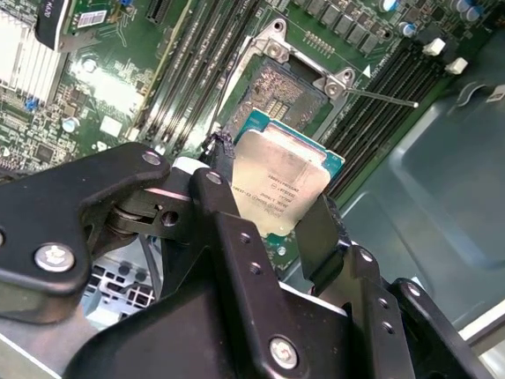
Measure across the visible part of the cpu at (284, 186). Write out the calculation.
True size ≈ 4.2 cm
Edge pixels: (234, 156), (313, 203)
Apparent size = √((313 − 234)² + (203 − 156)²) = 92 px
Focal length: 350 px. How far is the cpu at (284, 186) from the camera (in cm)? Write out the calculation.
Distance from the camera = focal length × true size ÷ apparent size = 350 × 4.2 ÷ 92 = 16.0 cm
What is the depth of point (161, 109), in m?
0.24
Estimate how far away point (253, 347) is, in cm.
6.2
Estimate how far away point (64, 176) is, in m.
0.08
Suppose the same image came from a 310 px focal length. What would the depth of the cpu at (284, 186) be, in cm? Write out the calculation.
Distance from the camera = focal length × true size ÷ apparent size = 310 × 4.2 ÷ 92 = 14.2 cm
